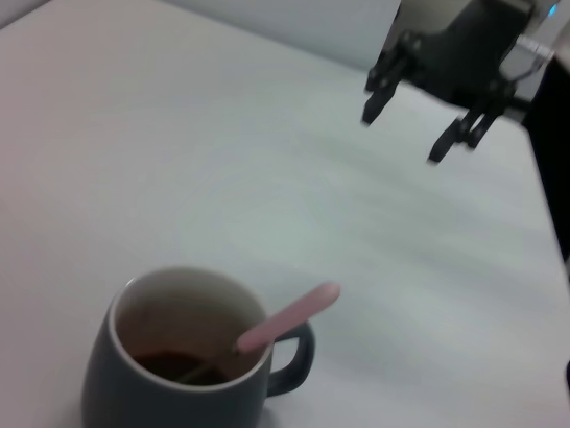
**Question:** Which is further off, the pale pink spoon at x=287, y=318 or the spot at pixel x=17, y=318?
**Answer:** The spot at pixel x=17, y=318.

**Question:** Which is further off, the spot at pixel x=520, y=342 or the spot at pixel x=118, y=367?
**Answer:** The spot at pixel x=520, y=342.

**Question:** Which is further off, the spot at pixel x=248, y=274 or the spot at pixel x=243, y=79?
**Answer:** The spot at pixel x=243, y=79.

**Question:** What distance separates the spot at pixel x=468, y=300 from the camera (centimeters)?
**Answer:** 50.3cm.

**Question:** So how far away from us is the spot at pixel x=191, y=204 in this picture (centimeters)?
**Answer:** 50.5cm.

**Question:** How much distance lies between the pale pink spoon at x=287, y=318 and the spot at pixel x=468, y=300, point to point (centimeters)?
**Answer:** 25.8cm.

**Question:** What's the spatial distance between the spot at pixel x=118, y=367 and the spot at pixel x=243, y=79 (centimeters)?
**Answer:** 48.0cm.

